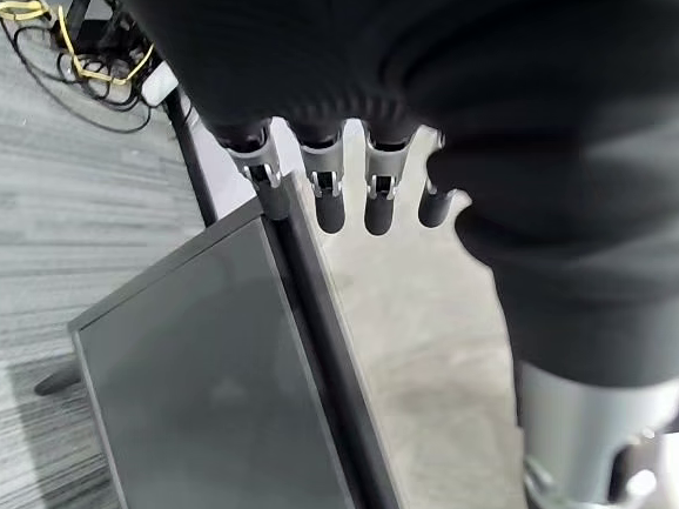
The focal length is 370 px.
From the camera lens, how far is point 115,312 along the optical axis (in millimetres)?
431

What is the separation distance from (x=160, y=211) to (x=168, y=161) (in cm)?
14.5

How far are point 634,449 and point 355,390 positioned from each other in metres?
0.245

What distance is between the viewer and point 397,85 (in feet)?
0.210

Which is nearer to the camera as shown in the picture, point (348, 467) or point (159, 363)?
point (348, 467)

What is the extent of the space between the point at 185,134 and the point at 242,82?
103.4cm

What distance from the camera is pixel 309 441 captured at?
312 millimetres

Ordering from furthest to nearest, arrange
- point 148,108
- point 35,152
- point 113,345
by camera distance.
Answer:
point 148,108 > point 35,152 > point 113,345

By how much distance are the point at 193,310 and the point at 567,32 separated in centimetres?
37.9

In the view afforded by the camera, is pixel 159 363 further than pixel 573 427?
Yes

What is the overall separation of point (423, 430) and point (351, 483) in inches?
3.35

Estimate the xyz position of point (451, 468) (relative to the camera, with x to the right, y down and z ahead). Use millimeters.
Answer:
(82, 156, 255)

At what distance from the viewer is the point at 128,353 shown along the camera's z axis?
0.424 meters

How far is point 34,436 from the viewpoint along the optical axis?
0.576 m

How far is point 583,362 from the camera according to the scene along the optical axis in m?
0.057

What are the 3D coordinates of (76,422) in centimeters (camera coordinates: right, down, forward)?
(-44.0, 28.4, 62.8)

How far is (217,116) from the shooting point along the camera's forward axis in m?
0.088

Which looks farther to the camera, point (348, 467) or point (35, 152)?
point (35, 152)

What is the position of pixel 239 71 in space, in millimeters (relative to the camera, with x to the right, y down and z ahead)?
(-19, -34, 72)

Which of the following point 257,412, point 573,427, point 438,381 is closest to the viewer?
point 573,427

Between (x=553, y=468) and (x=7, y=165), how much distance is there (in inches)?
35.50

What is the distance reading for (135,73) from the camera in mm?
974

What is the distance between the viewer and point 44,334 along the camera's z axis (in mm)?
639
